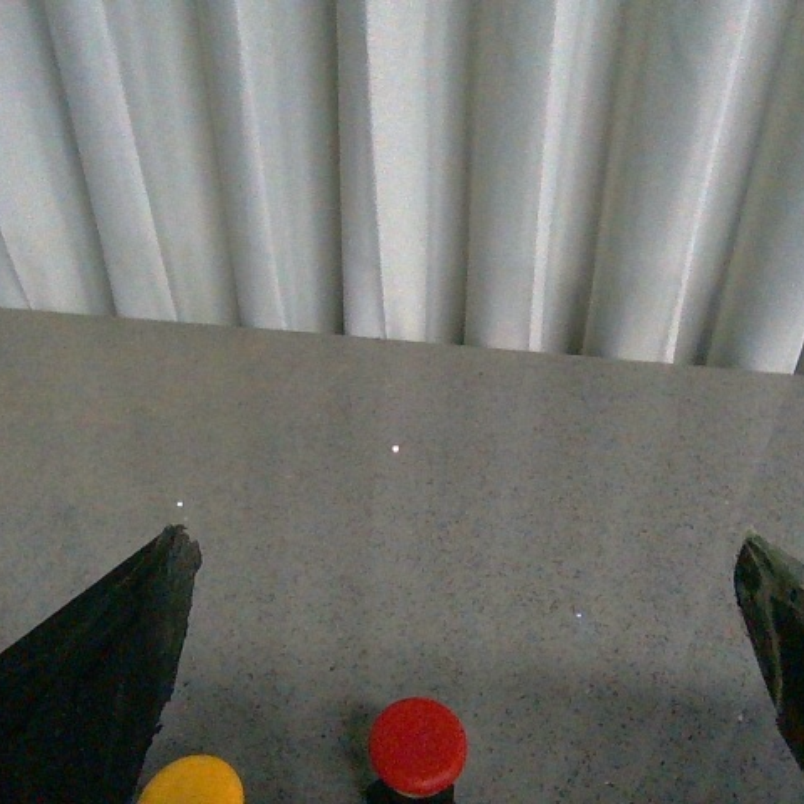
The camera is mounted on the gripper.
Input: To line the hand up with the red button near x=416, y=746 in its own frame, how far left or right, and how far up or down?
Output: Left: 0.2 cm / down: 16.4 cm.
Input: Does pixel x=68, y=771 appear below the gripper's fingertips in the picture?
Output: Yes.
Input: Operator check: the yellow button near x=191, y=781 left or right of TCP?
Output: Left.
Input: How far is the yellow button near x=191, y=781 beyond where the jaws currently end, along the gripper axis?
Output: Roughly 6.5 cm.
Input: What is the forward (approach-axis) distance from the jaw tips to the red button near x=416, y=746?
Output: Roughly 7.6 cm.
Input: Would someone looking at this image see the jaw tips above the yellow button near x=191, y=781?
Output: Yes.
